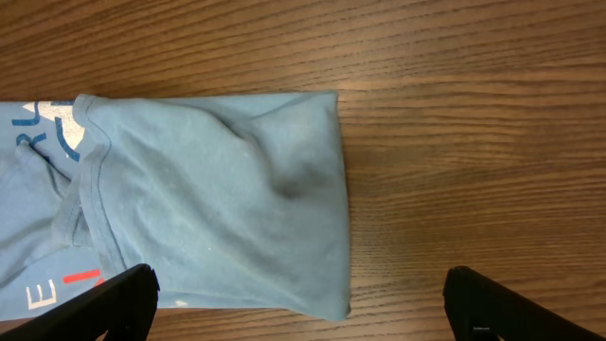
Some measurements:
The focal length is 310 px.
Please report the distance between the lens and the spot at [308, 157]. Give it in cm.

Roughly 25 cm

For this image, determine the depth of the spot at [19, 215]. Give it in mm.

Roughly 278 mm

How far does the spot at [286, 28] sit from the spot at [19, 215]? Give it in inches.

Roughly 11 in

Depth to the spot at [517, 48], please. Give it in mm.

Roughly 221 mm

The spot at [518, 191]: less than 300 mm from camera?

Yes

